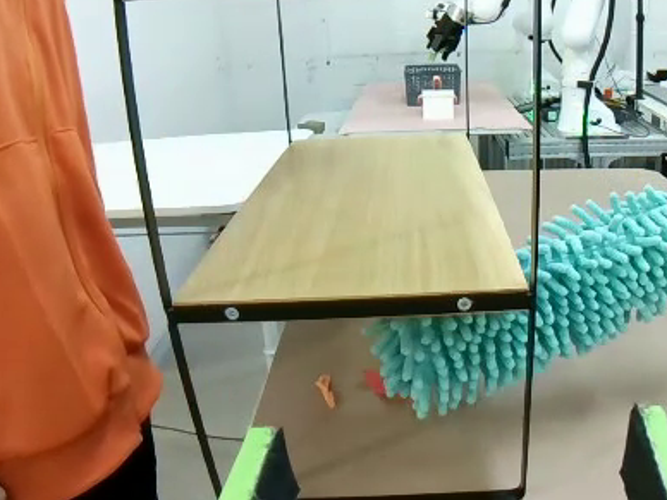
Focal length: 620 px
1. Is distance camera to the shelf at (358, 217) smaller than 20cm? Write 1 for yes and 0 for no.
0
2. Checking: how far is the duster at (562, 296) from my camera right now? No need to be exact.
The camera is 38cm from the duster at (562, 296).
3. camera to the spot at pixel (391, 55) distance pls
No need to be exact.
Roughly 333cm.
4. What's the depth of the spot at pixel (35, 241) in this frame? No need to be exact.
46cm from the camera.
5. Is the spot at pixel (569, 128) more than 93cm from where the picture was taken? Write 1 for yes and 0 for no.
1
